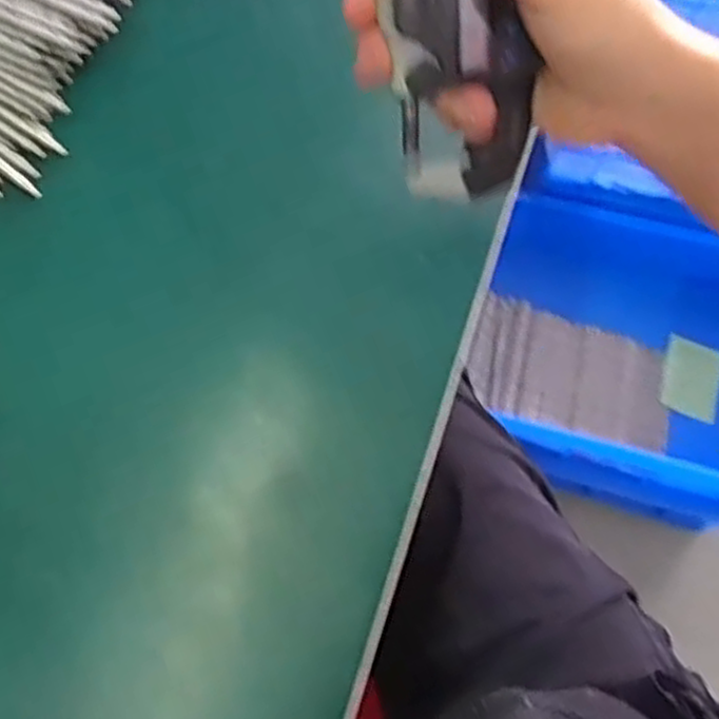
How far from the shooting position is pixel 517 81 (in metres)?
0.28

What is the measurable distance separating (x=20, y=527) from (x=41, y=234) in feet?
0.43

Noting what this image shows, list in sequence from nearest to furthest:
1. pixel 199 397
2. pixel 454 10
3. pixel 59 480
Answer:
pixel 454 10 < pixel 59 480 < pixel 199 397

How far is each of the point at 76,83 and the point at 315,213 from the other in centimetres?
13.9

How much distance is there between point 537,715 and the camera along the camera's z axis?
1.375ft

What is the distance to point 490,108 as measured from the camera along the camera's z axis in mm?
268

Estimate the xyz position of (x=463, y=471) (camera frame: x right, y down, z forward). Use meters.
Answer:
(0.067, 0.071, 0.532)

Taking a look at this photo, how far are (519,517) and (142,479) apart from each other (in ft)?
0.88

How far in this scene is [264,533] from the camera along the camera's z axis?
0.37 meters

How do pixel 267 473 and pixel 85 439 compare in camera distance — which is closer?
pixel 85 439

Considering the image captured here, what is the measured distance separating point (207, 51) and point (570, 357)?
67.7 centimetres

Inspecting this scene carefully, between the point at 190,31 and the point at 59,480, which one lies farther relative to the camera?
the point at 190,31

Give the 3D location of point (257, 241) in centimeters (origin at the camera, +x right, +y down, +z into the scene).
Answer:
(-5.2, -6.0, 38.2)

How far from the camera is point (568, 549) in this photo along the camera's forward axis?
21.00 inches

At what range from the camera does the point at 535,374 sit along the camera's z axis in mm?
947

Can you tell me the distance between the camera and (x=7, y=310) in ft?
1.10

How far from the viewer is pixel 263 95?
0.38 meters

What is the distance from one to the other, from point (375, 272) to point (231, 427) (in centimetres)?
10.4

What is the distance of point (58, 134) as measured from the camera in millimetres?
357

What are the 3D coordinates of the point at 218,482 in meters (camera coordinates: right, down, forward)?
(-0.067, 0.056, 0.370)

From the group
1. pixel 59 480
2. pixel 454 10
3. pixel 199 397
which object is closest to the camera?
pixel 454 10

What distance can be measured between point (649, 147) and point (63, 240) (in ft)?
0.84
